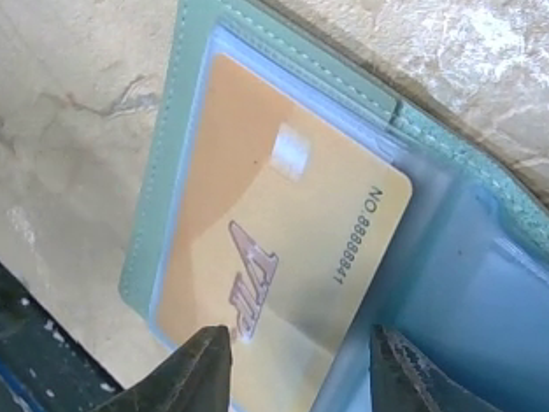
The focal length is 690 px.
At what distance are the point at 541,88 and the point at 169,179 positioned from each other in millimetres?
97

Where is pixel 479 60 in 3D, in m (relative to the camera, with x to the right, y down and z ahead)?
(0.035, -0.025, 0.118)

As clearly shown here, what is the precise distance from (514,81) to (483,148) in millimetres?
13

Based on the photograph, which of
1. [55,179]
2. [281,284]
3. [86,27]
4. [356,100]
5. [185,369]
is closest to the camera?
[185,369]

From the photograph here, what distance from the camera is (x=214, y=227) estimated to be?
0.17 m

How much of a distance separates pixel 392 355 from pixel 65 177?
14.9 centimetres

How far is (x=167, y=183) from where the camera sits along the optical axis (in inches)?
7.07

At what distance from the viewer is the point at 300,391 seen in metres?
0.16

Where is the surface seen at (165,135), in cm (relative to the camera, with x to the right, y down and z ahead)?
(-2.7, -1.7, 17.6)

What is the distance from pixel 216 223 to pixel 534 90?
0.267 feet

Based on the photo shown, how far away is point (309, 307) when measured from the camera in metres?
0.15

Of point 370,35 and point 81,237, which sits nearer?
point 370,35

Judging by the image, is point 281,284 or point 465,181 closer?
point 465,181

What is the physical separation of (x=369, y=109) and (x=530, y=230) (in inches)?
1.47

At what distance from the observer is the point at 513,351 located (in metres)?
0.12

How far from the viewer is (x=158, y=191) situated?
184 mm

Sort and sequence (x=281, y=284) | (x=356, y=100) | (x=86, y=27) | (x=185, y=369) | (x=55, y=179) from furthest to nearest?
(x=55, y=179) → (x=86, y=27) → (x=281, y=284) → (x=356, y=100) → (x=185, y=369)

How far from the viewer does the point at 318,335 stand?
0.505 ft

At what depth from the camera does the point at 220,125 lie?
0.16 meters

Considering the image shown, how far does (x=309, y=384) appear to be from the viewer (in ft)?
0.53

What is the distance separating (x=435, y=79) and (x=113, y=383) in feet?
0.61

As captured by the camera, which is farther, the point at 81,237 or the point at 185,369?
the point at 81,237

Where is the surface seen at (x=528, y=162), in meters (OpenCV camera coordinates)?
(0.044, -0.007, 0.117)
